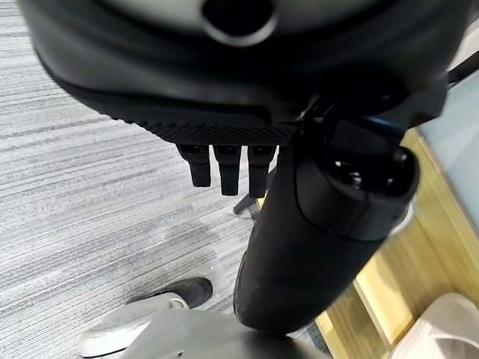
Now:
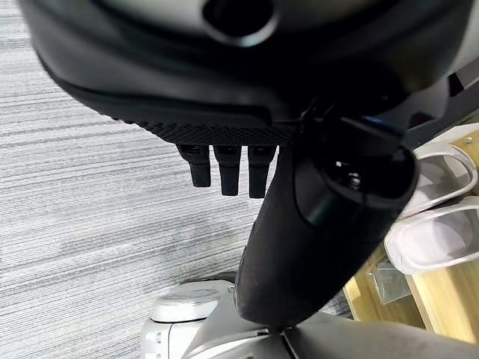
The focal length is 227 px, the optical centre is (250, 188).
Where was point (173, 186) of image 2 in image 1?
[103, 199]
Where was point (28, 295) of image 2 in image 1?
out of view
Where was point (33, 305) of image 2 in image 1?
out of view
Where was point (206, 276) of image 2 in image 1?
[154, 289]
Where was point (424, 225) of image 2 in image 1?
hidden
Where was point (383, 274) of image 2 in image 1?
hidden
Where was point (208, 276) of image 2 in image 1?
[156, 288]
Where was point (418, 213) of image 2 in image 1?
hidden
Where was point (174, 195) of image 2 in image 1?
[106, 209]
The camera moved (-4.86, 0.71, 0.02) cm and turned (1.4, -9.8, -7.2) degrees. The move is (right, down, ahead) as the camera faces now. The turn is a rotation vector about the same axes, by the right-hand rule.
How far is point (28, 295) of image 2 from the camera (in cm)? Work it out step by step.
Match in image 1: out of view, so can't triangulate
Estimated depth ≈ 45.1 cm
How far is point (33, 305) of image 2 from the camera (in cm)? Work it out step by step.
Match in image 1: out of view, so can't triangulate
Estimated depth ≈ 45.0 cm
